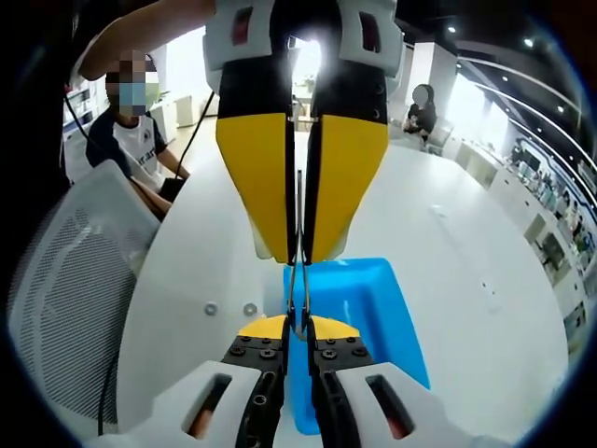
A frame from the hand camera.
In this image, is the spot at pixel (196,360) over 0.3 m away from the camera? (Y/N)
N
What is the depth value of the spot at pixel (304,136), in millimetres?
I'd estimate 648 mm.
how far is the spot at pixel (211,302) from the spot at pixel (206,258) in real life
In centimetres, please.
roughly 7.0 cm
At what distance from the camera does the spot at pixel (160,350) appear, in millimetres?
The spot at pixel (160,350) sits about 148 mm away.
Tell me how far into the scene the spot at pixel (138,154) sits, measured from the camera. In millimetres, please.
It's about 541 mm away.
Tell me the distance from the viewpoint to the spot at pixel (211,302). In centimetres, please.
20.7 cm.
